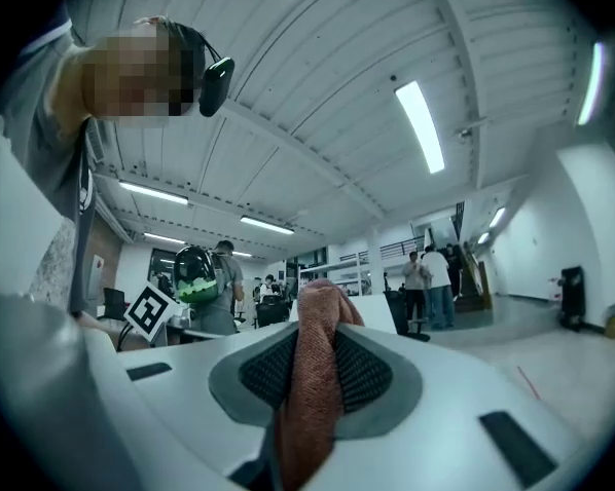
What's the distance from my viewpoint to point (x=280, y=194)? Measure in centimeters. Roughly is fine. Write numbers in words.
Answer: two hundred eighty-four centimetres
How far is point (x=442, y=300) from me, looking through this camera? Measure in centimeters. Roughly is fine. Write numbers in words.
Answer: two hundred thirty-six centimetres
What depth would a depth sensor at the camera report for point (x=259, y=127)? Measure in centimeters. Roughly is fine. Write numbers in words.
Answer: one hundred thirty-nine centimetres
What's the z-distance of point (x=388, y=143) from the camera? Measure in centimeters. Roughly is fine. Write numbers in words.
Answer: one hundred sixty-seven centimetres
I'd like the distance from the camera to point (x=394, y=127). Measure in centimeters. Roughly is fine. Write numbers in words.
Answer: one hundred forty-four centimetres
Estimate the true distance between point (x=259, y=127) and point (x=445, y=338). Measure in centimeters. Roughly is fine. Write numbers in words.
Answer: four hundred twenty-two centimetres
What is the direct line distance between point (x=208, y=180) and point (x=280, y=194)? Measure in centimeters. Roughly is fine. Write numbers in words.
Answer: one hundred thirty-two centimetres
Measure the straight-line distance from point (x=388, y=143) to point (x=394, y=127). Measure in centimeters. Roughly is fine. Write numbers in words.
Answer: twenty-four centimetres
